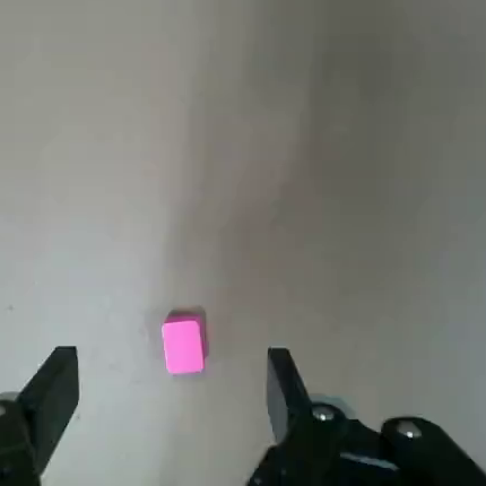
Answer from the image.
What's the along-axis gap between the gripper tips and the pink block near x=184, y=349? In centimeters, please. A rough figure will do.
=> about 11 centimeters
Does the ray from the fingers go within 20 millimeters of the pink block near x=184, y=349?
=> no
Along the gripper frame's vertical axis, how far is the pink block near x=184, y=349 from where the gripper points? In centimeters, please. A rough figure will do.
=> down: 4 centimeters
